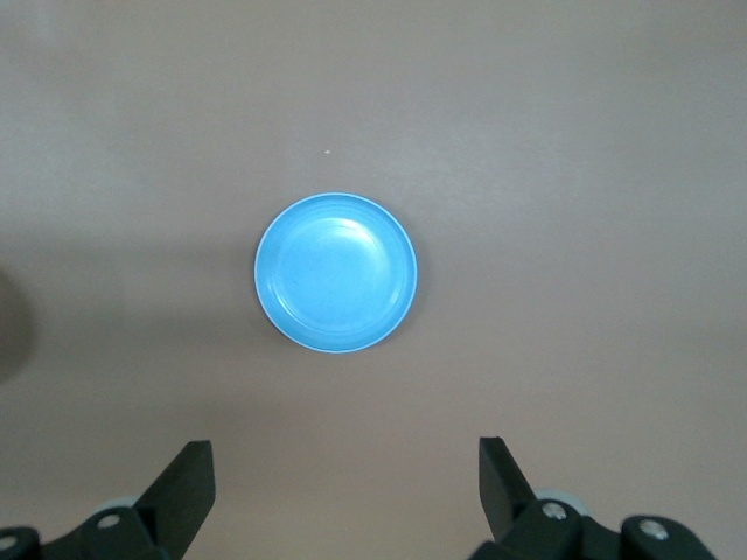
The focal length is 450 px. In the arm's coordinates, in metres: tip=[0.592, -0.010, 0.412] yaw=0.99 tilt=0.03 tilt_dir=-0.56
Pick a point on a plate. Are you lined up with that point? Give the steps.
Plate: pixel (335, 265)
Spot straight below the gripper: (364, 282)
Error right in the image: about -0.035 m
Error up in the image: about 0.021 m
Image right, in the arm's axes = (cos(yaw), sin(yaw)) = (cos(0.99), sin(0.99)) = (0.549, 0.836)
Image up, in the arm's axes = (-sin(yaw), cos(yaw)) = (-0.836, 0.549)
Move = error right * image right + error up * image up = -0.035 * (0.549, 0.836) + 0.021 * (-0.836, 0.549) = (-0.037, -0.018) m
New position = tip + move = (0.592, -0.010) + (-0.037, -0.018) = (0.555, -0.028) m
Length of the move = sqrt((-0.037)^2 + (-0.018)^2) = 0.041 m
Lined up (within 0.02 m)? 0.041 >= 0.02, so no
